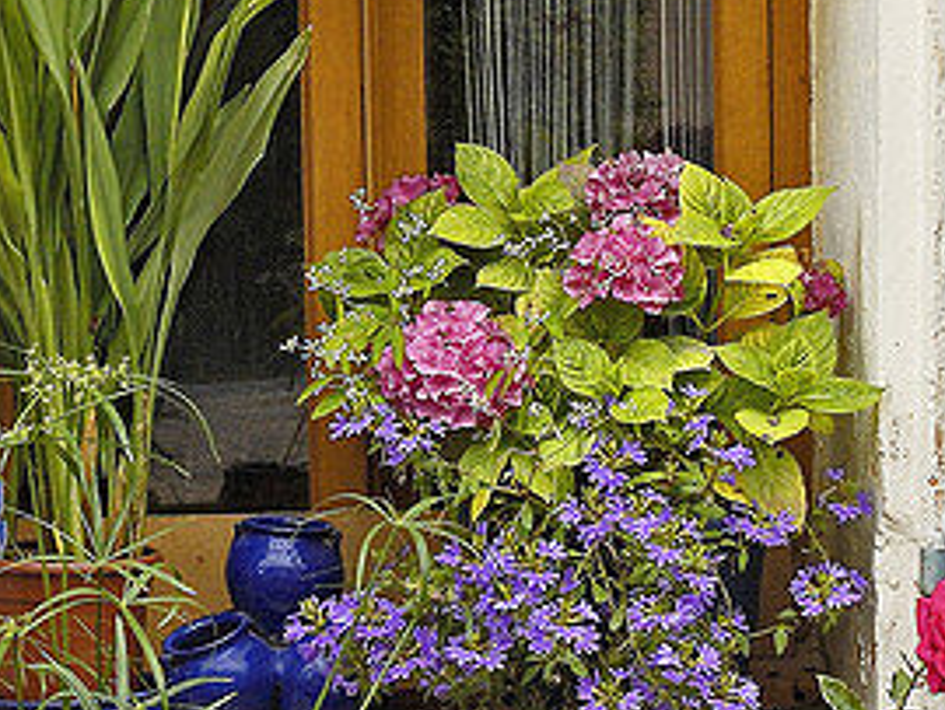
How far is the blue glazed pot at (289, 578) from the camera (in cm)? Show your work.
Opposite edges: (274, 512), (274, 640)
Real span ≈ 14.8 cm
Span in pixels = 640 - 512 = 128 px
Focal length ≈ 3020 px
Depth = focal length × real span / span in pixels = 3020 × 14.8 / 128 = 349.2 cm
